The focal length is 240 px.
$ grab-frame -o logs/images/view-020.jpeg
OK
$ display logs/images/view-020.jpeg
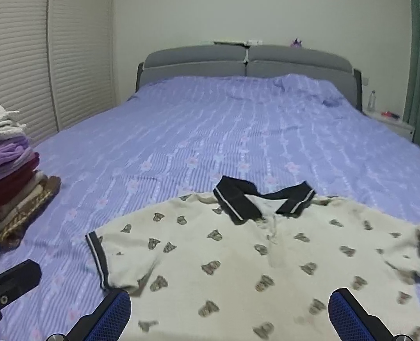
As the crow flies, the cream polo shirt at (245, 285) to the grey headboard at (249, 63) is 188.7 cm.
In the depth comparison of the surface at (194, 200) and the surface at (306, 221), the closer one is the surface at (306, 221).
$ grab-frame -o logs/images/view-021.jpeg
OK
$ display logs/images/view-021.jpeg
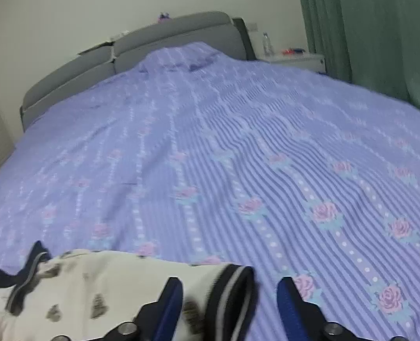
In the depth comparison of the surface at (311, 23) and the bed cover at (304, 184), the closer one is the bed cover at (304, 184).
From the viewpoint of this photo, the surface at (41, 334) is 14.1 cm away.
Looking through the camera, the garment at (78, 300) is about 16.6 cm away.
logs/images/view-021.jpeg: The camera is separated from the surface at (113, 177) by 31.8 cm.
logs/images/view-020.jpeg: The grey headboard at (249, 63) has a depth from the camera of 181.2 cm.
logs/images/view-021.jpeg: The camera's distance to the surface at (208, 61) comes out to 114.3 cm.
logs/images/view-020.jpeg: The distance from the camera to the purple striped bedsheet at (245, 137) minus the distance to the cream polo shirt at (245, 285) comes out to 39.3 cm.
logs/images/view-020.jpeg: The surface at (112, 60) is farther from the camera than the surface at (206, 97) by 92.1 cm.
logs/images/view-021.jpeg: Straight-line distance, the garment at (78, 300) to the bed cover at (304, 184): 23.4 cm.
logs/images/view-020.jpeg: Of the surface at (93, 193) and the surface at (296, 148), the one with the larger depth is the surface at (296, 148).
